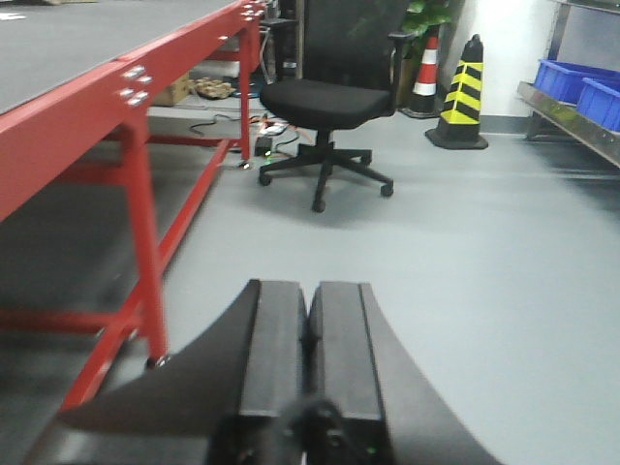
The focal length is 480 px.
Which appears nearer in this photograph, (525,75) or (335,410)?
(335,410)

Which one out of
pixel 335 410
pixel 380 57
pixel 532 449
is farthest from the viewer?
pixel 380 57

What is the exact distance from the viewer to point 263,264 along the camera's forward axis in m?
1.700

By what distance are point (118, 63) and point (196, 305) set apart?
0.857 m

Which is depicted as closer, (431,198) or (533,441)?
(533,441)

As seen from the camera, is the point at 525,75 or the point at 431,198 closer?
the point at 431,198

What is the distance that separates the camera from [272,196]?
7.308ft

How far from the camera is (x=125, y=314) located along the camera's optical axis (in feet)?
3.978

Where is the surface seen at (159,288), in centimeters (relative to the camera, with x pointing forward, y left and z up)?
(119.4, 34.6, -19.1)

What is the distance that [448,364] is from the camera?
1298 millimetres

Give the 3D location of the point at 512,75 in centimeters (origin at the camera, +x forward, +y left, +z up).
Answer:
(300.2, -133.0, 84.7)

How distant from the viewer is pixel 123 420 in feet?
0.217

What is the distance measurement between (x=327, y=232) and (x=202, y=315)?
2.208 ft

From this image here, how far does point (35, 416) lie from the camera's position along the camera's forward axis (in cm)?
109.2

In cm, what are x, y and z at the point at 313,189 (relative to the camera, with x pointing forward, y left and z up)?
(230.0, -7.0, 10.5)

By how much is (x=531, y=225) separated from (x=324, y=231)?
0.888 meters

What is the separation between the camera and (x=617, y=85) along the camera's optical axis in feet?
7.735

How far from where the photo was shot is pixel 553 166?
267.3 cm

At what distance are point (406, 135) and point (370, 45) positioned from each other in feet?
3.394

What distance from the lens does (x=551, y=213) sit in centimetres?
214.6

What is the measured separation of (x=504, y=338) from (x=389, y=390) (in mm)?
1478

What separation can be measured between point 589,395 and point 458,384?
325mm

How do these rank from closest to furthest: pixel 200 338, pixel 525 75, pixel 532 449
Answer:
pixel 200 338, pixel 532 449, pixel 525 75
